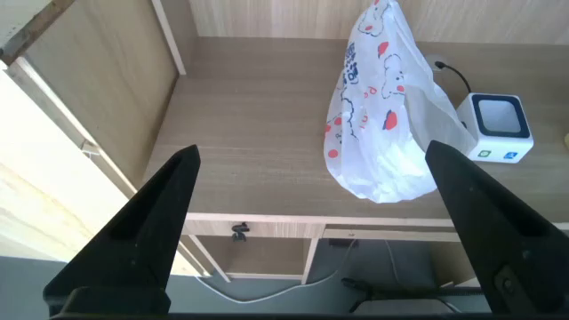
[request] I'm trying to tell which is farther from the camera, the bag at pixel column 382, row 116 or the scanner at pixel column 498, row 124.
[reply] The scanner
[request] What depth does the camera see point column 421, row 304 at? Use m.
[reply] Approximately 1.044 metres
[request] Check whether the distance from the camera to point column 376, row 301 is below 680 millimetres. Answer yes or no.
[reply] No
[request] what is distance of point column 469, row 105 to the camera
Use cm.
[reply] Approximately 52.5 centimetres
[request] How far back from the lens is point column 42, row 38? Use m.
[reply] Approximately 0.324 metres
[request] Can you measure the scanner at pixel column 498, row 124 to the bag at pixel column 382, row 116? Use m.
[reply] Approximately 0.241 metres
